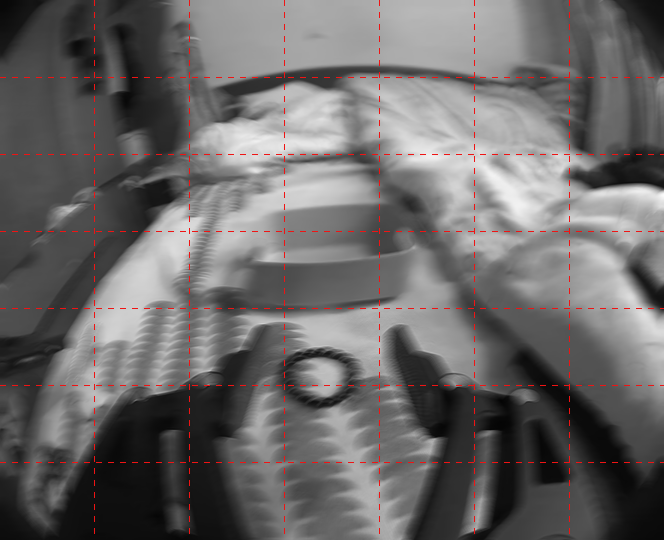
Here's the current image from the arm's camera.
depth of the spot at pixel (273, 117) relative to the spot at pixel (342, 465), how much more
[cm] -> 76.6
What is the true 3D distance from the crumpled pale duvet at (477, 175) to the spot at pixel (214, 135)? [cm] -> 82.2
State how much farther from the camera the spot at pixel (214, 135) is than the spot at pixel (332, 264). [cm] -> 51.5
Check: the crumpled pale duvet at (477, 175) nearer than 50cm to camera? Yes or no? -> yes
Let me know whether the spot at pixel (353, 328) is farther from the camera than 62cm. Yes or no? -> no
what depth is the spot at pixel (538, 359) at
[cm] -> 19.1
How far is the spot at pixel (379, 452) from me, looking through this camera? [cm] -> 15.2
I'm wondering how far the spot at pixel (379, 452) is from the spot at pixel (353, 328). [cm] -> 13.8
